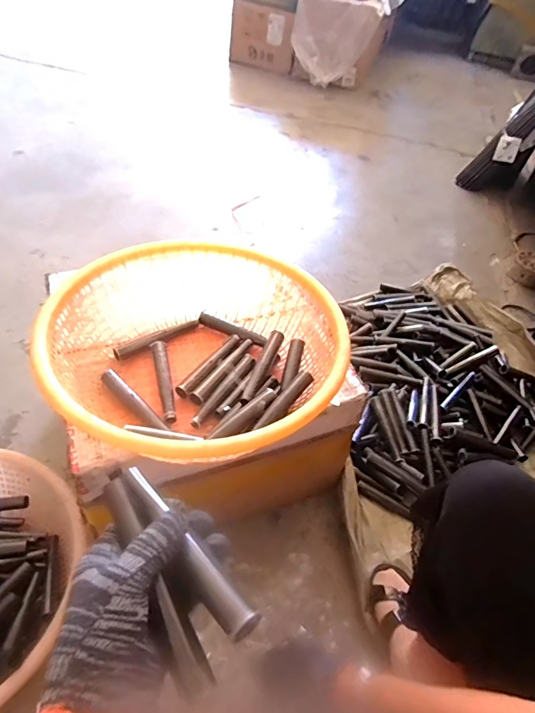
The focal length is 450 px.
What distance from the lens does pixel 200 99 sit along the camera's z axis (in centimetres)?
231.6

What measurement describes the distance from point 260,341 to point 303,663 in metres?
0.492

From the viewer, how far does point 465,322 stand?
1277mm

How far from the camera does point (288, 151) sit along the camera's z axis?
6.723 ft

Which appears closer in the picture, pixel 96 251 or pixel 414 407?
pixel 414 407

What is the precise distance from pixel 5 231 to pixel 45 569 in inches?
41.11

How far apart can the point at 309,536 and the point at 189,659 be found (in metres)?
0.573

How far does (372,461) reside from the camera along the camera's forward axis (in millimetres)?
917

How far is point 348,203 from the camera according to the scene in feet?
5.374

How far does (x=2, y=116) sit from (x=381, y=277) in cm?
175.6

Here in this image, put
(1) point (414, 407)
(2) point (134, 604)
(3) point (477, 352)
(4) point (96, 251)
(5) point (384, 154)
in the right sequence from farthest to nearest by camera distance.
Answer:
(5) point (384, 154) > (4) point (96, 251) > (3) point (477, 352) > (1) point (414, 407) > (2) point (134, 604)

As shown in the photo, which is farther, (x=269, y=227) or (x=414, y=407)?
(x=269, y=227)

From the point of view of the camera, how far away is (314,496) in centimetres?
89.0

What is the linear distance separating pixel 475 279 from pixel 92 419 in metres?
1.362

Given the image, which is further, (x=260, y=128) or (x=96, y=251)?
(x=260, y=128)

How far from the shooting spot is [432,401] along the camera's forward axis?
3.240 feet

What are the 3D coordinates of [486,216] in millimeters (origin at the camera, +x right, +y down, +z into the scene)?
(797, -507, 1659)

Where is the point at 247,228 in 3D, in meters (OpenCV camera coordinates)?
(-0.070, -0.447, 1.586)

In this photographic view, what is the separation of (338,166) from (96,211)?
92.8 centimetres

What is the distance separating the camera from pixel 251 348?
74.9 cm

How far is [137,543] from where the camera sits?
0.283 metres

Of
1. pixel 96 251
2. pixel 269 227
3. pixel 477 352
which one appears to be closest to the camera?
pixel 477 352

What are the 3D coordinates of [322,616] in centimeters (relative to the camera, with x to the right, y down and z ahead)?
(8.8, 41.7, 71.6)
